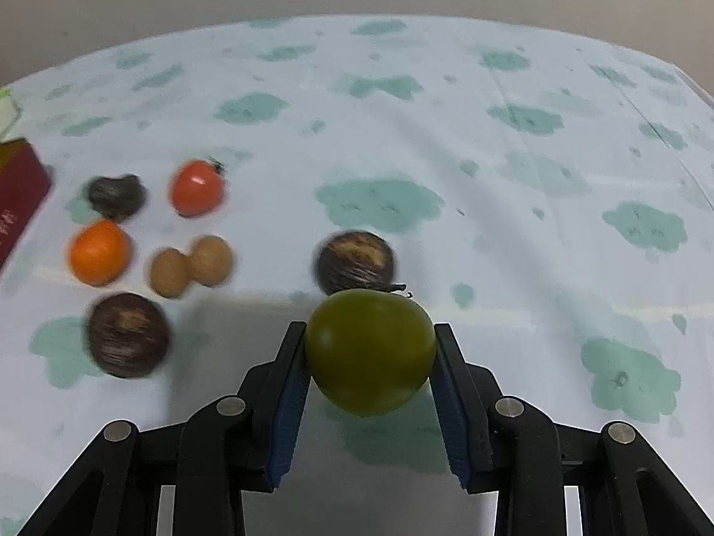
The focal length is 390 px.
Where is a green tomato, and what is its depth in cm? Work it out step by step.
Pixel: (371, 344)
Edges: (305, 343), (432, 364)
Span in the image = √((432 - 305)² + (364 - 343)²) = 129 px
Physical span ≈ 3.5 cm
Depth = focal length · physical span / span in the image = 390 · 3.5 / 129 = 10.6 cm
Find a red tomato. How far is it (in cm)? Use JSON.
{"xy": [196, 188], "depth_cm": 20.4}
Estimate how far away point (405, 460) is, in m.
0.13
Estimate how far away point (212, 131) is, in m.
0.28
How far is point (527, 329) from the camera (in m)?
0.16
